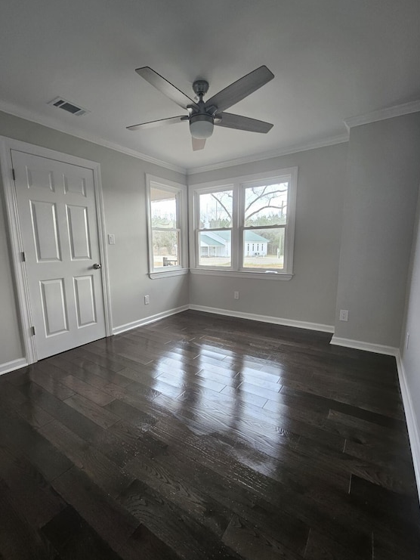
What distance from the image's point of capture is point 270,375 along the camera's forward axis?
2389mm

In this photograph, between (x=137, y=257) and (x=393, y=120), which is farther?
(x=137, y=257)

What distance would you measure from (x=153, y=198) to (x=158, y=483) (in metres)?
3.55

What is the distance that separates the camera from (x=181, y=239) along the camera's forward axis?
4510mm

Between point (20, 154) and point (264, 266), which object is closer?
point (20, 154)

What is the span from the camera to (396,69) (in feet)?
6.39

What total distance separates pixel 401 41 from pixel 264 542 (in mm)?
2842

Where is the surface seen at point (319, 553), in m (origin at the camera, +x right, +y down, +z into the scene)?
(0.44, 1.10, 1.03)

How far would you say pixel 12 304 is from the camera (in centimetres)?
246

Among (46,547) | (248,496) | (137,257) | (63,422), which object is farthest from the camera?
(137,257)

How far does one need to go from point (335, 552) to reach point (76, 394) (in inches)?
75.4

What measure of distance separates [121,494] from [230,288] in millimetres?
3264

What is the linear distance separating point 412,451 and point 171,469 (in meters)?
1.40

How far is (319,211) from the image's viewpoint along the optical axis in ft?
11.2

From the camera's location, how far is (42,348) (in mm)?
2697

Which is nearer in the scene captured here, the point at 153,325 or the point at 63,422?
the point at 63,422

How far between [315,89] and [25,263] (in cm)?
309

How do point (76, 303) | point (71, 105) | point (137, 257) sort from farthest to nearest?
1. point (137, 257)
2. point (76, 303)
3. point (71, 105)

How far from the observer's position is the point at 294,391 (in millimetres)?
2129

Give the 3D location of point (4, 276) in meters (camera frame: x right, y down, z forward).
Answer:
(-1.94, -0.03, 2.39)

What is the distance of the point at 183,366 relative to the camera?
2556 mm

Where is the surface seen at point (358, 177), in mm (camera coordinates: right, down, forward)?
(1579, -1084, 2774)

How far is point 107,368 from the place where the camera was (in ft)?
8.25
